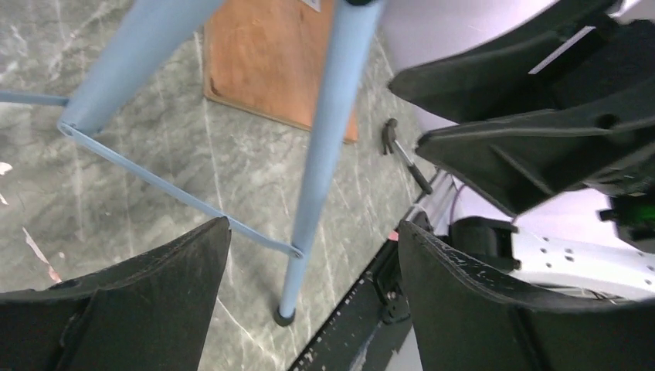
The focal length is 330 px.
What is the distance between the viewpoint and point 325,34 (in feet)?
1.487

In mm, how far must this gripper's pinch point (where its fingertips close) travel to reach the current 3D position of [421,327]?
62

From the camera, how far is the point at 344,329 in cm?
38.5

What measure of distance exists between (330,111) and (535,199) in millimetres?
130

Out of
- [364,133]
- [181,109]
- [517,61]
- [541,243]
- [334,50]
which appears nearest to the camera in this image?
[334,50]

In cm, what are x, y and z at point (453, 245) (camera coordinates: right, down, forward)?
(16.9, 7.7, 44.4)

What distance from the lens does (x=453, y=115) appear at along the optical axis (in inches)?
8.20

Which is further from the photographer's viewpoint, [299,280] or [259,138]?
[259,138]

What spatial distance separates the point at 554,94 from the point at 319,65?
299mm

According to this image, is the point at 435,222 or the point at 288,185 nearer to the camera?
the point at 288,185

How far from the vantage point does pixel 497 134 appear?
0.494 ft

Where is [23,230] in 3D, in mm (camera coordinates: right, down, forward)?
(-181, 26, 197)

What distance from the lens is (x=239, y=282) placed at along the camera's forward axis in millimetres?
299

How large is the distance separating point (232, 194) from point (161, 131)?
8.1cm

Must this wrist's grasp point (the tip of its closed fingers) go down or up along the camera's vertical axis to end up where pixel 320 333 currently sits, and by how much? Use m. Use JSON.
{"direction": "down", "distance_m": 0.141}

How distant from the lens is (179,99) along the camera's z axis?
28.9cm

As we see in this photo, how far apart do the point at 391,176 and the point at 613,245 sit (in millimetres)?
452

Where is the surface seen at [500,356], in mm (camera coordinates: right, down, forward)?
(33, 32, 62)

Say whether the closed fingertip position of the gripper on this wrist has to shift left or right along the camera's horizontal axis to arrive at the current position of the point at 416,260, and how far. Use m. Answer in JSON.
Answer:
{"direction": "right", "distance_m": 0.037}

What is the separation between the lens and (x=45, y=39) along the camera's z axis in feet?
0.731

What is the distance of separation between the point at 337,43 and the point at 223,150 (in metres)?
0.238

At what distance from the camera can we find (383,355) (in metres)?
0.428

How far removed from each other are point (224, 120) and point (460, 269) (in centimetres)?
28.0

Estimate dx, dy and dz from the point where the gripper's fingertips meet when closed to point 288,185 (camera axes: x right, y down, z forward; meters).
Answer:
(-0.036, -0.020, 0.216)

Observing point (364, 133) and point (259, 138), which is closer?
point (259, 138)

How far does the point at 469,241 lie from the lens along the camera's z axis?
1.395 feet

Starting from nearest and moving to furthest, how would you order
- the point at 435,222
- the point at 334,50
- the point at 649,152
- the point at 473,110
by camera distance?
the point at 334,50, the point at 649,152, the point at 473,110, the point at 435,222
